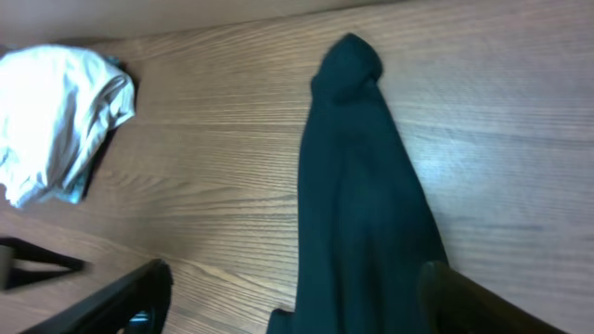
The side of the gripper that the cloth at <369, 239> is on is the right.
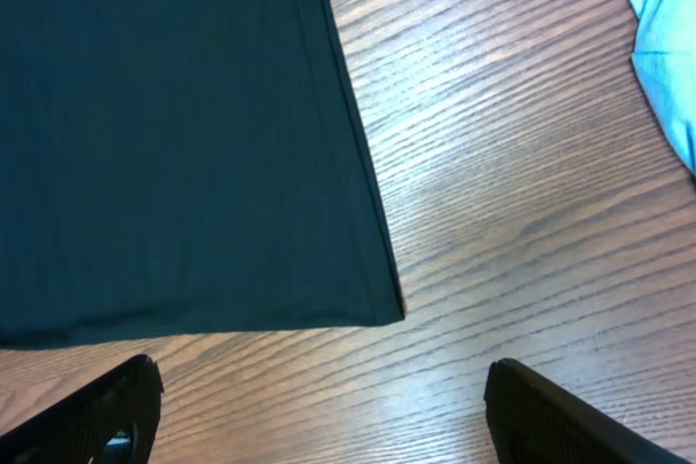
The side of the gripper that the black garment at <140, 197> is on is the left.
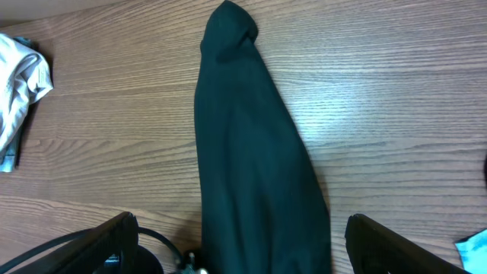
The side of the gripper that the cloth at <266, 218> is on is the right.
